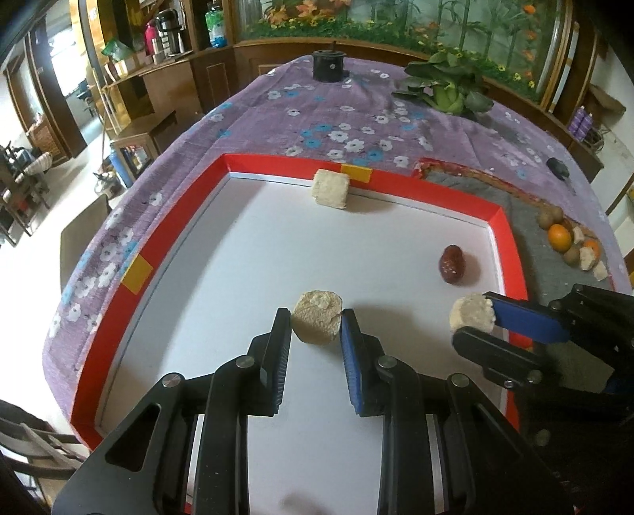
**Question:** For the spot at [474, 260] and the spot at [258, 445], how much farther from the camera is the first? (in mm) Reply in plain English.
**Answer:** The gap is 63 millimetres.

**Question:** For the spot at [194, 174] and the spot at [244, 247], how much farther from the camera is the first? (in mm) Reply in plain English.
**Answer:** The gap is 60 millimetres.

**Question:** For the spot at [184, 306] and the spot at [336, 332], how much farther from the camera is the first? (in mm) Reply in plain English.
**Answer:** The gap is 36 millimetres.

